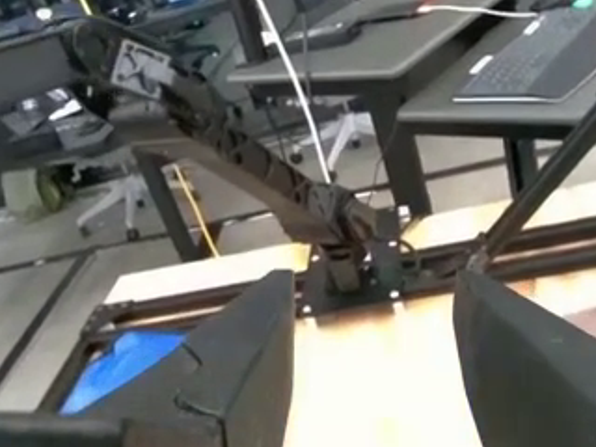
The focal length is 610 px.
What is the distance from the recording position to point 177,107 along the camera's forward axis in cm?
46.0

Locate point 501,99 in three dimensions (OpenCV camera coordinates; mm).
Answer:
(323, -196, 934)

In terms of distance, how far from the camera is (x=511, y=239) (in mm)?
665

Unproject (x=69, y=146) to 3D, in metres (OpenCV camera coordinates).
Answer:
(-0.783, -0.267, 2.080)

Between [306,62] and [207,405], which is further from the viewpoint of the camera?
[306,62]

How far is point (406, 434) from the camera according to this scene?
571 millimetres

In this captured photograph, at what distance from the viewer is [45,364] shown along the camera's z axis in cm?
226.1

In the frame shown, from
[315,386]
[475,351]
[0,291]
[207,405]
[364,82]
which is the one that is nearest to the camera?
[207,405]

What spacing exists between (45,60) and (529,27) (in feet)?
3.474

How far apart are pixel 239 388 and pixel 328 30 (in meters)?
1.331

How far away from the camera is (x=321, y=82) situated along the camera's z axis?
1177 millimetres

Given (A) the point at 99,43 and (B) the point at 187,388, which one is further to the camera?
(A) the point at 99,43

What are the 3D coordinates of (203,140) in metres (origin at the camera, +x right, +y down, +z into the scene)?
(-0.076, -0.067, 0.488)

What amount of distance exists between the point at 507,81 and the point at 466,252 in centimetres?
38.1

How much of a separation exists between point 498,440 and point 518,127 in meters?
0.877

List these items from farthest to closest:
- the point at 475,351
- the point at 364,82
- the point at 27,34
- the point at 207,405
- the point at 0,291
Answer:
the point at 0,291
the point at 364,82
the point at 27,34
the point at 475,351
the point at 207,405

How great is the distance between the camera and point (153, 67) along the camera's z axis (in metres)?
0.441

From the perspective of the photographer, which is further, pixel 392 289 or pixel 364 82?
pixel 364 82

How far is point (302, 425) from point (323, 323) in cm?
15.5

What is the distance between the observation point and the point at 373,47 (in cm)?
120.3

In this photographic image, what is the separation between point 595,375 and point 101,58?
0.399 metres

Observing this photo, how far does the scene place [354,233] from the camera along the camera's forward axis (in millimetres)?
695

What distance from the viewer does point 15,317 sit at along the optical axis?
2625mm
